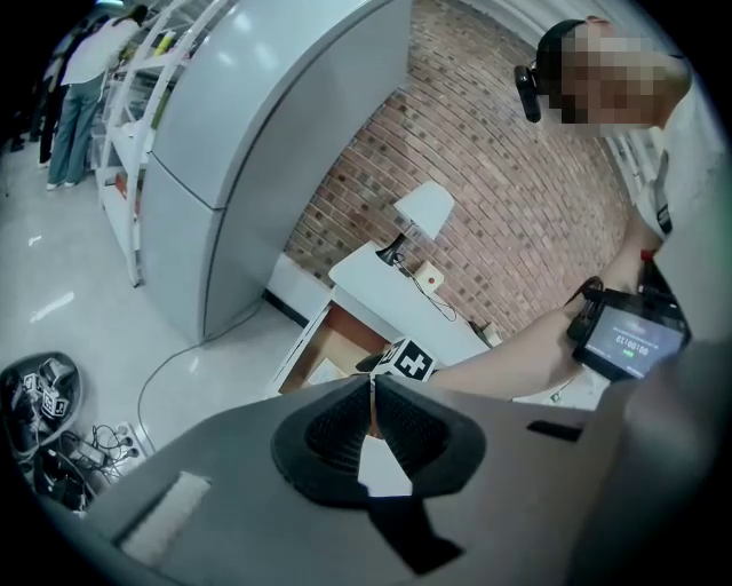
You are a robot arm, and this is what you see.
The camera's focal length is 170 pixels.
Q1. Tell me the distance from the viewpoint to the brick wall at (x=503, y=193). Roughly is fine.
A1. 70 centimetres

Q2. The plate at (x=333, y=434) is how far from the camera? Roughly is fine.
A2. not visible

